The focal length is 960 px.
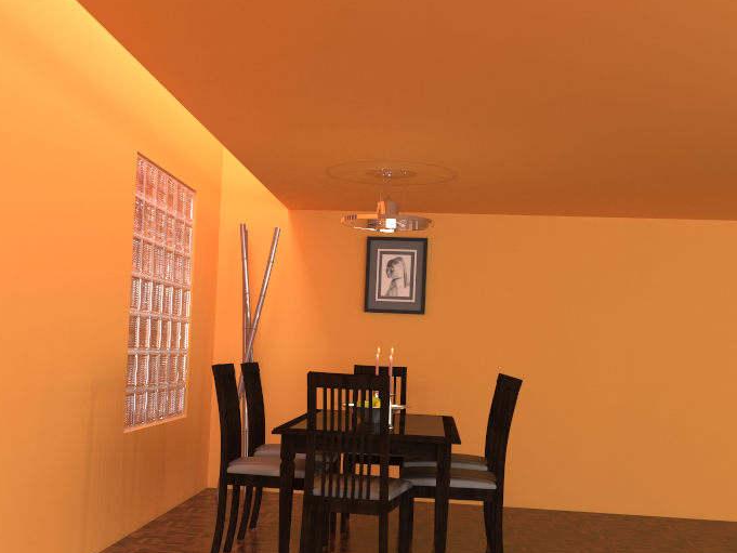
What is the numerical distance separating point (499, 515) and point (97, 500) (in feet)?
5.27

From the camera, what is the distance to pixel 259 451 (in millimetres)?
4297

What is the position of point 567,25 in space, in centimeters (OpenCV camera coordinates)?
(49, -63, 247)

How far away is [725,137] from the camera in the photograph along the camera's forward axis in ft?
11.9

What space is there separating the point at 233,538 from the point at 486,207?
8.06ft

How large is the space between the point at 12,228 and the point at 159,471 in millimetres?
2060

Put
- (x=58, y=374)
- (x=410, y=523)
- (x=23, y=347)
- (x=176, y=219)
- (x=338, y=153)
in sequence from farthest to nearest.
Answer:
(x=176, y=219) → (x=410, y=523) → (x=338, y=153) → (x=58, y=374) → (x=23, y=347)

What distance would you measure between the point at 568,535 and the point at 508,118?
237 centimetres

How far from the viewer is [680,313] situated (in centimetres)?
565

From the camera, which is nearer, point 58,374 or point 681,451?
point 58,374

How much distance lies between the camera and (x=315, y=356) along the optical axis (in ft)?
18.9

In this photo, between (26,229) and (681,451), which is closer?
(26,229)

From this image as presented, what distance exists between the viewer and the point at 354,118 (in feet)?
11.5

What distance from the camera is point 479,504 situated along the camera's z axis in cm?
563

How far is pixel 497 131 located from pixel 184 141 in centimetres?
199

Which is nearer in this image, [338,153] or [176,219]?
[338,153]

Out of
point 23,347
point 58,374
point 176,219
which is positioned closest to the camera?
point 23,347

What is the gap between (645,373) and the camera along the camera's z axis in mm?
5635

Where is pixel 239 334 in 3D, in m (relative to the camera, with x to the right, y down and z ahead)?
(-0.79, 0.36, 5.81)

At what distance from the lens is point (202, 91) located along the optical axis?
10.4 ft

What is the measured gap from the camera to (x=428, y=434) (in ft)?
11.8

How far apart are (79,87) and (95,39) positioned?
263 mm

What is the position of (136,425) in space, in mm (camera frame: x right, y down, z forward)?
(-1067, 688, 4338)
